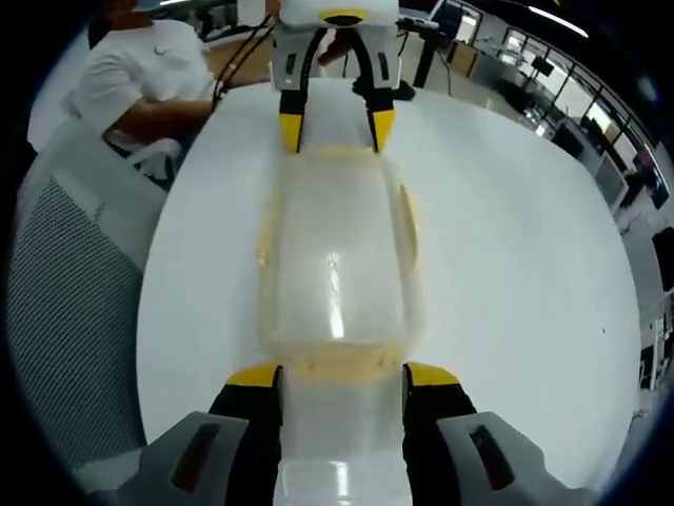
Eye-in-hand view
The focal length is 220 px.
> At what distance from the camera does pixel x=187, y=362 appear in cm? Tell me briefly.
The distance from the camera to pixel x=187, y=362 is 12.1 centimetres.
> I'm wondering how far pixel x=513, y=146 is from pixel x=311, y=370. Use cm. Tell me briefly.
The straight-line distance between pixel x=311, y=370 and pixel x=513, y=146 is 46.9 centimetres.
> Along the viewing direction, how far away is pixel x=513, y=146 in cm? Tell me briefly.
Seen from the camera, pixel x=513, y=146 lies at a depth of 28.2 centimetres.
> Which one's nearer, pixel x=209, y=239 or pixel x=372, y=441? Tell me briefly.
Checking pixel x=209, y=239 against pixel x=372, y=441, the one with less depth is pixel x=372, y=441.
> Can you tell how much farther the camera is from pixel x=483, y=95 than from pixel x=376, y=109 in cm? Tell me briefly.
Pixel x=483, y=95 is more remote from the camera than pixel x=376, y=109 by 191.1 centimetres.
